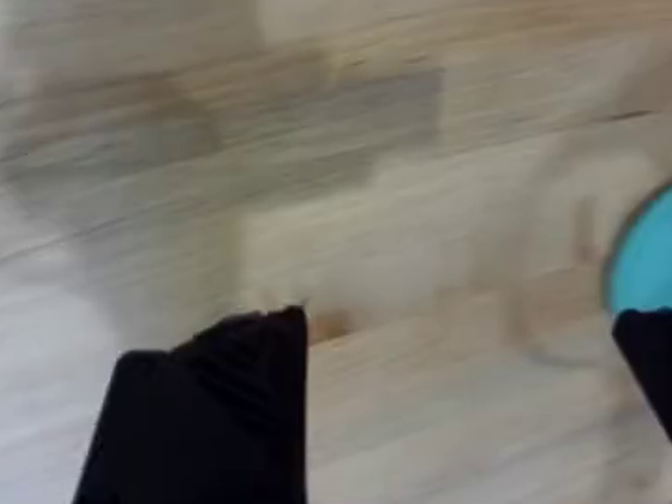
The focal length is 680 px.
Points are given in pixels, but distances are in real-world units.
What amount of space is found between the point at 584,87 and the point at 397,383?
0.20 m

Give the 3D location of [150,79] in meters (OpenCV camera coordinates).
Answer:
(-0.076, -0.071, 0.280)

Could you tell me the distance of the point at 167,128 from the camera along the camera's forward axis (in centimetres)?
29.1

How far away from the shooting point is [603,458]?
0.54 meters

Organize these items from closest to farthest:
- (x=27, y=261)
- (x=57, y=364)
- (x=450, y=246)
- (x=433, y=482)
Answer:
(x=27, y=261) < (x=57, y=364) < (x=450, y=246) < (x=433, y=482)

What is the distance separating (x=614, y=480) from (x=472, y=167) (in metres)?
0.34

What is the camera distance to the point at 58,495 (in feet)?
1.13

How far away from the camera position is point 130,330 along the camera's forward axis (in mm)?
323

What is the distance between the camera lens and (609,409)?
1.683ft

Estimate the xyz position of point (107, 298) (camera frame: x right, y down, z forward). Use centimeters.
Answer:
(-10.6, 2.2, 31.2)

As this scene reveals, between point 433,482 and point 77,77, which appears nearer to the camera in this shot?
point 77,77

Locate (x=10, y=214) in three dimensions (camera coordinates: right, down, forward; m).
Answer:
(-0.136, -0.016, 0.279)

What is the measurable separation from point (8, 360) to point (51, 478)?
0.07m

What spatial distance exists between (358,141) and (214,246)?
86 millimetres

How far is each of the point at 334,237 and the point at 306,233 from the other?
1.6cm

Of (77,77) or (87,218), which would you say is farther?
(87,218)

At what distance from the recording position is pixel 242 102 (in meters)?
0.30

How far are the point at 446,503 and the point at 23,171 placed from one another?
0.36 m

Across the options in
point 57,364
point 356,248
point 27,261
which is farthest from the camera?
point 356,248

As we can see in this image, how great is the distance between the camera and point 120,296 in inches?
12.37

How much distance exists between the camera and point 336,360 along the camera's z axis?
1.257ft

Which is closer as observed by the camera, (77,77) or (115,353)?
(77,77)

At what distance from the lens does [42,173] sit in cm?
27.8
